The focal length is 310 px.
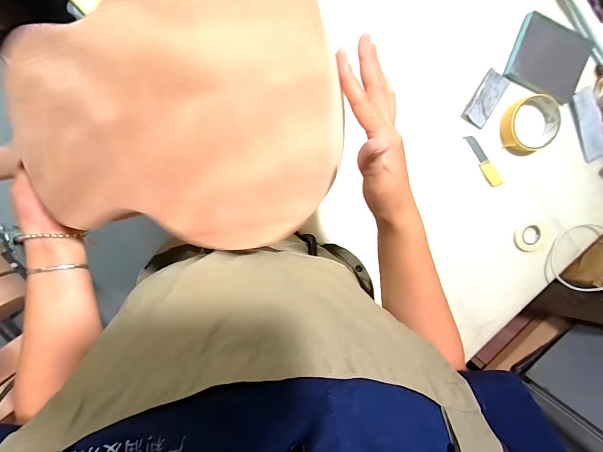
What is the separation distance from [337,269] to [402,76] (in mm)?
424

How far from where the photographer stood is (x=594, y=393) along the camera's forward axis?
730 millimetres

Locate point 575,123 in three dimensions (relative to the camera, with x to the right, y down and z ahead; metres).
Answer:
(0.456, -0.170, 0.516)

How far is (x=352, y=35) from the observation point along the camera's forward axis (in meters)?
0.550

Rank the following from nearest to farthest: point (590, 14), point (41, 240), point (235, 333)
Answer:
point (235, 333), point (41, 240), point (590, 14)

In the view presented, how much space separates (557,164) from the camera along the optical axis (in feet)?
1.636

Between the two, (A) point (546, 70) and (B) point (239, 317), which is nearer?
(B) point (239, 317)

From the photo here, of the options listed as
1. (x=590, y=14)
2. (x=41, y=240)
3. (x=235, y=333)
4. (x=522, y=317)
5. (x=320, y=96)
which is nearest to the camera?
(x=235, y=333)

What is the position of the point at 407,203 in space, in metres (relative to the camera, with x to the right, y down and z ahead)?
(0.094, -0.020, 0.275)

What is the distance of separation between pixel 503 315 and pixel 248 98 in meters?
0.571

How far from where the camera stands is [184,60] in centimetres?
22.5

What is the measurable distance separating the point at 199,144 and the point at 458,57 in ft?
1.602

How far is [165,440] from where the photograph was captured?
138 millimetres

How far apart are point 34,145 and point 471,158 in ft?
1.874

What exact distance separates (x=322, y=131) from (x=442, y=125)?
0.377 m

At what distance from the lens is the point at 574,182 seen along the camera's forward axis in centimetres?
50.6

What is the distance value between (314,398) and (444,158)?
0.480 m

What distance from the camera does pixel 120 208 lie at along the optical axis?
0.271 m

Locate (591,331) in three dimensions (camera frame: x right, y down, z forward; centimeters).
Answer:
(61.9, 22.6, 66.2)

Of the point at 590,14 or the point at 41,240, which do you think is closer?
the point at 41,240

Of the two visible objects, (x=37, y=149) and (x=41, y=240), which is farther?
(x=41, y=240)

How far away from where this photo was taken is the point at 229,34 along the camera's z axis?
21.2 centimetres

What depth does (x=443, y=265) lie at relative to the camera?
554mm
